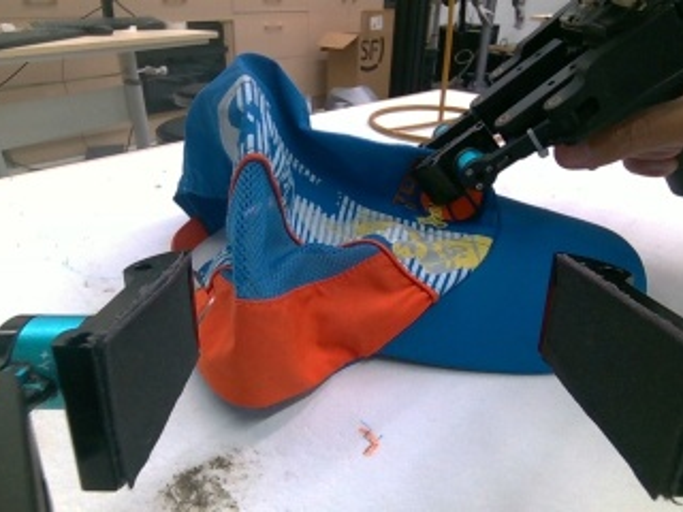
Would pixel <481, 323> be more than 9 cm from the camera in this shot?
yep

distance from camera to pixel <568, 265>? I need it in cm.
Close to 9.4 cm.

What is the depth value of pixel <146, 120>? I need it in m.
Maybe 1.908 m.

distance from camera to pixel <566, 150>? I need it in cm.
The camera is 20.4 cm from pixel <566, 150>.

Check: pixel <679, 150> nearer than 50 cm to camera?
yep

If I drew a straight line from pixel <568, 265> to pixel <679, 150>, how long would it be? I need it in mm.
About 177 mm, straight-line.

